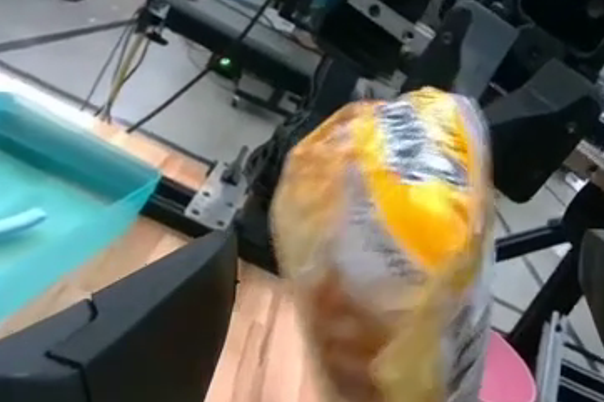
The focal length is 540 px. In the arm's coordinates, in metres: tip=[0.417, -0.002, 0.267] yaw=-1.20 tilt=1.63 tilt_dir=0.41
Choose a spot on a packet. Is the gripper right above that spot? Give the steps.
Packet: pixel (394, 236)
Going straight down, the gripper lands at: (415, 251)
Gap right in the picture ≈ -0.007 m
Gap up in the picture ≈ -0.008 m, after correcting for the viewing angle (in raw pixels, the point is above the landing spot)
Picture right, in the arm's axes = (cos(yaw), sin(yaw)) = (cos(-1.20), sin(-1.20)) = (0.362, -0.932)
Picture up, in the arm's axes = (-sin(yaw), cos(yaw)) = (0.932, 0.362)
Move = gap right × picture right + gap up × picture up = -0.007 × (0.362, -0.932) + (-0.008) × (0.932, 0.362) = (-0.010, 0.004) m
Goal = tip + move = (0.417, -0.002) + (-0.010, 0.004) = (0.407, 0.002) m
Distance to move = √((-0.010)² + 0.004²) = 0.011 m
Lined up (within 0.02 m)? 0.011 < 0.02, so yes
